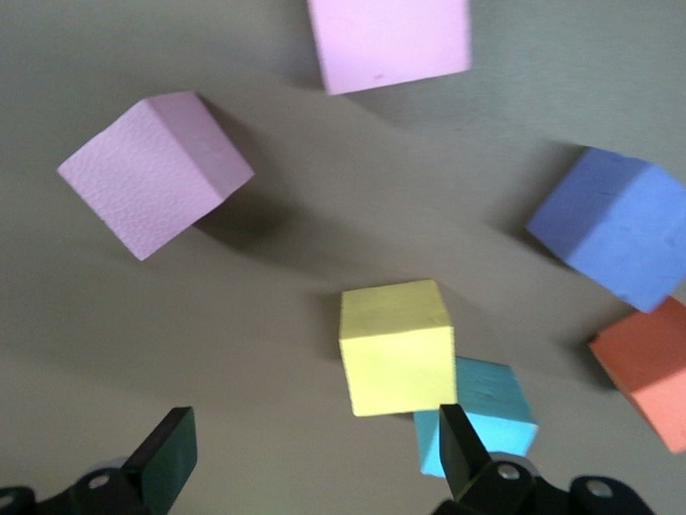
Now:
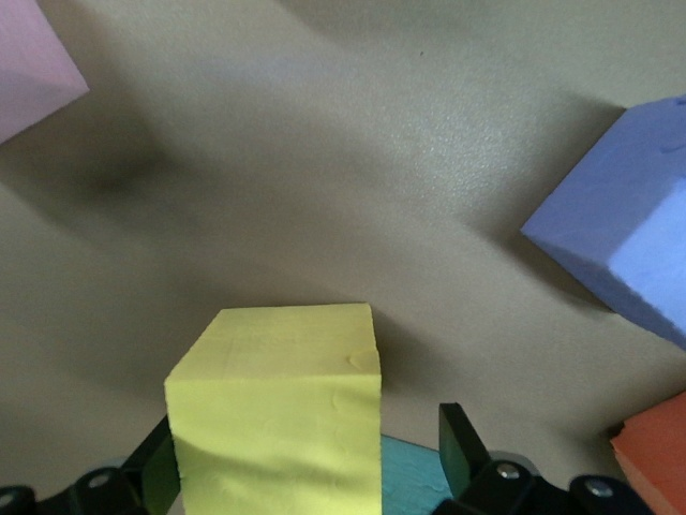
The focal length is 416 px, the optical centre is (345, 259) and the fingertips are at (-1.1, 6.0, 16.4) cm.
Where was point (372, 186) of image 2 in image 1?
[428, 210]
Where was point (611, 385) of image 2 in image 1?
[588, 312]
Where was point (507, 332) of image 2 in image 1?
[519, 286]
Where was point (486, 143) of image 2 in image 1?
[497, 175]
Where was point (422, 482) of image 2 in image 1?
[474, 379]
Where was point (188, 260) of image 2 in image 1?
[318, 265]
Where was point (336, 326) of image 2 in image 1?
[418, 298]
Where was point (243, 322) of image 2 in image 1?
[362, 300]
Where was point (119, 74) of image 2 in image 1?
[272, 162]
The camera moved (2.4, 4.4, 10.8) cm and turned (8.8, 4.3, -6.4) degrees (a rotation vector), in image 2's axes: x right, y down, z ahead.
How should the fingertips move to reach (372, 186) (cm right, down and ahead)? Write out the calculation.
Same point in image 1: (428, 210)
Lens distortion: small
Corrected for the turn = (428, 210) rotated by (-8.8, -4.3, 6.4) degrees = (397, 282)
Parallax in y = 282 − 186 = 96 px
Pixels from centre = 282 − 259 = 23 px
Depth = (focal length × move down − pixels from centre × move ahead) / parallax = (416 × 4.4 − 23 × 10.8) / 96 = (1830.4 − 248.4) / 96 = 1582 / 96 = 16.5 cm
Right of the camera = (x − centre x) × depth / focal length = (372 − 345) × 16.5 / 416 = 1.1 cm
Down from the camera = (y − centre y) × depth / focal length = (186 − 259) × 16.5 / 416 = -2.9 cm
From the fingertips = (right, down, depth) − fingertips = (1.1, -2.9, 16.5) − (-1.1, 6.0, 16.4) = (2.2, -8.9, 0.1) cm
Between the fingers? no
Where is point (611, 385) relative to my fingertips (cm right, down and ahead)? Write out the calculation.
Same point in image 1: (588, 312)
Lens distortion: small
Corrected for the turn = (588, 312) rotated by (-8.8, -4.3, 6.4) degrees = (545, 401)
Parallax in x = 545 − 611 = -66 px
Pixels from centre = 545 − 345 = 200 px
Depth = (focal length × move right − pixels from centre × move ahead) / parallax = (416 × 2.4 − 200 × 10.8) / (-66) = (998.4 − 2160) / (-66) = -1161.6 / (-66) = 17.6 cm
Right of the camera ≈ 11.4 cm
Down from the camera ≈ 5.4 cm
From the fingertips = (right, down, depth) − fingertips = (11.4, 5.4, 17.6) − (-1.1, 6.0, 16.4) = (12.5, -0.6, 1.2) cm
Between the fingers? no
